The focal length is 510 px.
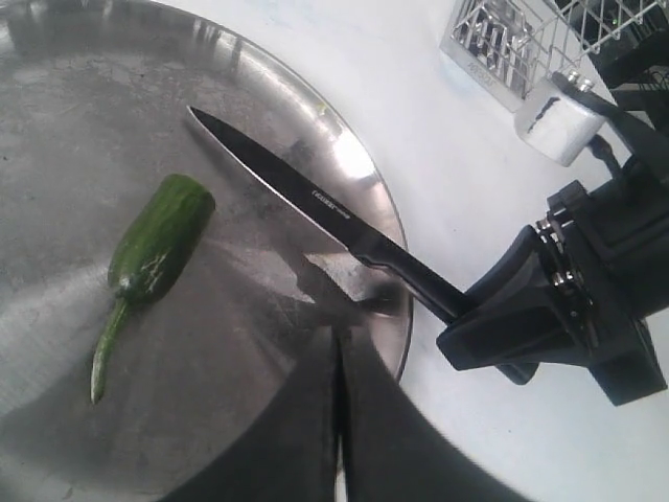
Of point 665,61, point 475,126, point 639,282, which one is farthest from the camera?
point 665,61

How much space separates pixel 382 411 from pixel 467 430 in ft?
0.79

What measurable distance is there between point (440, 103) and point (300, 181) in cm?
21.1

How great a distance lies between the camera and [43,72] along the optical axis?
0.25 m

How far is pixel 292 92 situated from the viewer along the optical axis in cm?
32.1

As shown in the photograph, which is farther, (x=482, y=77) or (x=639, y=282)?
(x=482, y=77)

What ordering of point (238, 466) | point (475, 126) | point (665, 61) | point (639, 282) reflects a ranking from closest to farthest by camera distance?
1. point (238, 466)
2. point (639, 282)
3. point (475, 126)
4. point (665, 61)

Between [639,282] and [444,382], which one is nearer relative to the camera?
[639,282]

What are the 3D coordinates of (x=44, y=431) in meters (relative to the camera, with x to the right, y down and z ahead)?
(-0.107, 0.076, 0.193)

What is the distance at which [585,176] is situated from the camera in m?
0.52

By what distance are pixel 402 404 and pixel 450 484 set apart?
0.073 feet

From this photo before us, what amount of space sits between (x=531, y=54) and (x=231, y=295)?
0.45 metres

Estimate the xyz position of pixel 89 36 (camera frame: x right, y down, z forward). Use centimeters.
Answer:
(-12.4, -9.7, 26.5)

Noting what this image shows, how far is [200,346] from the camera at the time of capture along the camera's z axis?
233 millimetres

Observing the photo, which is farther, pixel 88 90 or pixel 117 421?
pixel 88 90

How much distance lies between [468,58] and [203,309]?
13.86 inches

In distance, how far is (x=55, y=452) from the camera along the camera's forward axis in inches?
7.54

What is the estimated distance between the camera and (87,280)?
0.22m

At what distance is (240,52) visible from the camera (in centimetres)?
30.9

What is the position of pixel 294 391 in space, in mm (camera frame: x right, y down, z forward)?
(-6, 28, 87)

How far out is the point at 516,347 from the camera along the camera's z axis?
0.730 ft

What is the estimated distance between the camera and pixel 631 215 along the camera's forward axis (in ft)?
0.67

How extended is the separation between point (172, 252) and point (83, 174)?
0.207 feet
